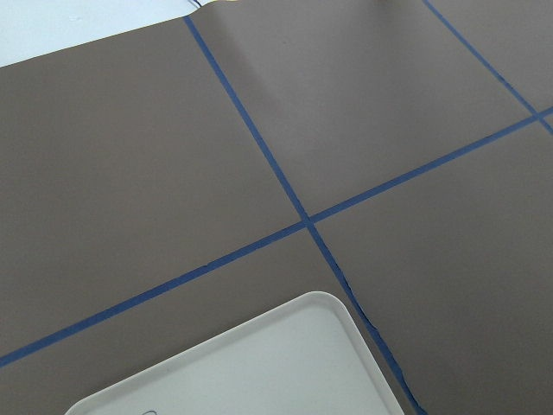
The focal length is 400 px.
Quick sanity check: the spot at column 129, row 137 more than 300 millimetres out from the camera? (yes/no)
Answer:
yes
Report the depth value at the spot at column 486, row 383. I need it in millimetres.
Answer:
Maybe 425 millimetres.
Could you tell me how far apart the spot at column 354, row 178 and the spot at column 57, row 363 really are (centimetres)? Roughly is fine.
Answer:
40 centimetres
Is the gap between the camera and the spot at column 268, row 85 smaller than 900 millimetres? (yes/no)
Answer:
yes
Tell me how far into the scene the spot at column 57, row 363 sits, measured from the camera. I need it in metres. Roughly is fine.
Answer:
Close to 0.40 metres.
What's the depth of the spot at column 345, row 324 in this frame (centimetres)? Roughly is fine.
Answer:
I'd say 44 centimetres.
